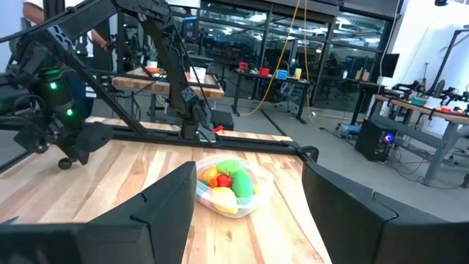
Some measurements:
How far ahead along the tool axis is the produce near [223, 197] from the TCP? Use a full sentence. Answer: Moving straight along its axis, the tool tip reaches the level of the produce near [223, 197] after 27.0 cm.
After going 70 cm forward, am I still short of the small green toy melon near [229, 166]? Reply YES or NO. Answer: NO
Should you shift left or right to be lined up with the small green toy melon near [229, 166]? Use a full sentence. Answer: Aligning the TCP with the small green toy melon near [229, 166] requires a shift to the left.
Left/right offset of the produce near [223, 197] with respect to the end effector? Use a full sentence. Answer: To line the gripper up with the produce near [223, 197], it needs to move 3.0 cm left.
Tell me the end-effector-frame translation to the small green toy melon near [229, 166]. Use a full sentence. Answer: In the end effector's own frame, reaching the small green toy melon near [229, 166] takes a move of 2.3 cm left, 20.7 cm down and 38.1 cm forward.
